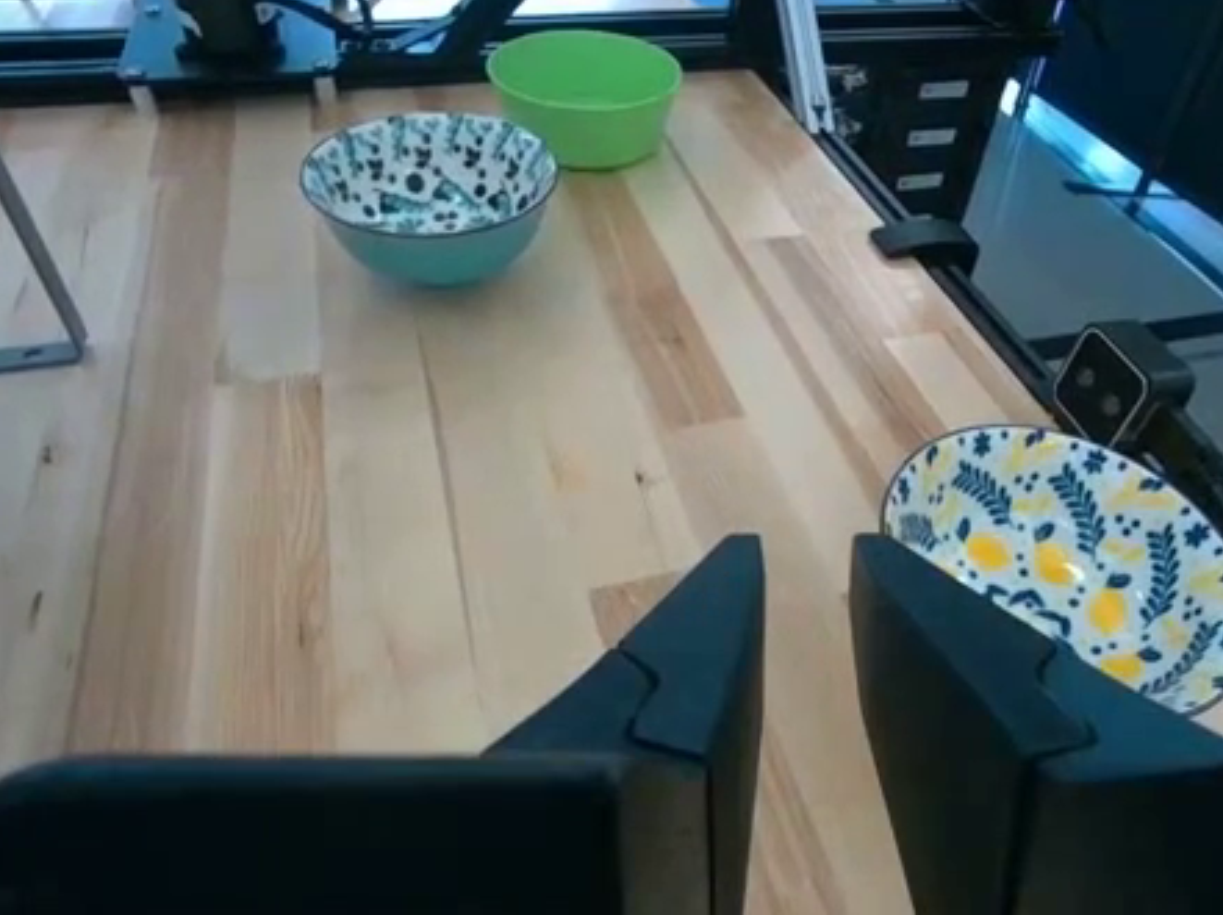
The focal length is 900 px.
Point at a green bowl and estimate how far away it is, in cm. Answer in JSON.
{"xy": [586, 81], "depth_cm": 60.3}
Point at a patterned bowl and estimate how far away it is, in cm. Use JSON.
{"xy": [1046, 522], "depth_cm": 34.2}
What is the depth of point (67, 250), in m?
0.447
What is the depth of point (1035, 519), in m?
0.343
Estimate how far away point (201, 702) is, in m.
0.284
